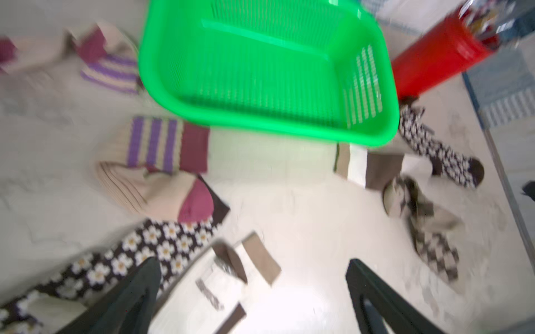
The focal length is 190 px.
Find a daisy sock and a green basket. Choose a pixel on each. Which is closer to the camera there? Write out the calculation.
Daisy sock: pixel (459, 167), depth ~ 44.3 cm
Green basket: pixel (283, 66), depth ~ 37.1 cm
Compare the depths: 37.1 < 44.3
Answer: green basket
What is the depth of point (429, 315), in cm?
32.6
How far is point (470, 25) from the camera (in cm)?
32.3
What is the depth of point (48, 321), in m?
0.167
